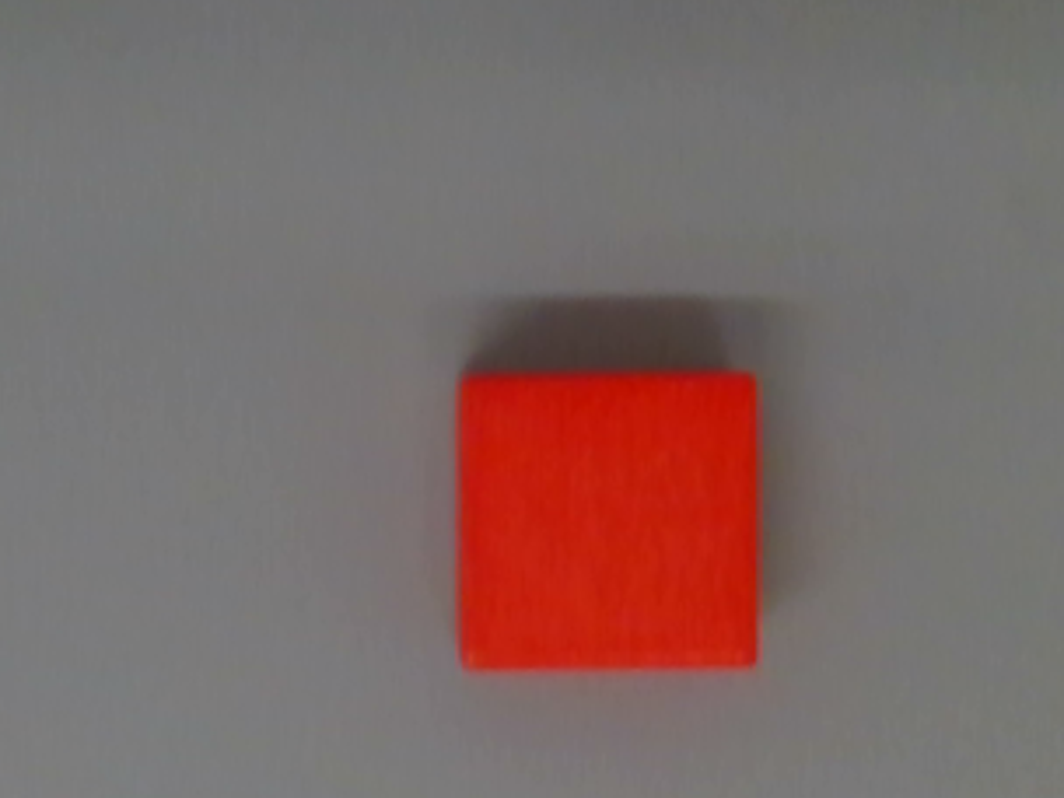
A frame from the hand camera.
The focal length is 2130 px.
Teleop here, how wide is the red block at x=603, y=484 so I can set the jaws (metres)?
0.044
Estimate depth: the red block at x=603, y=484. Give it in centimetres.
31.8
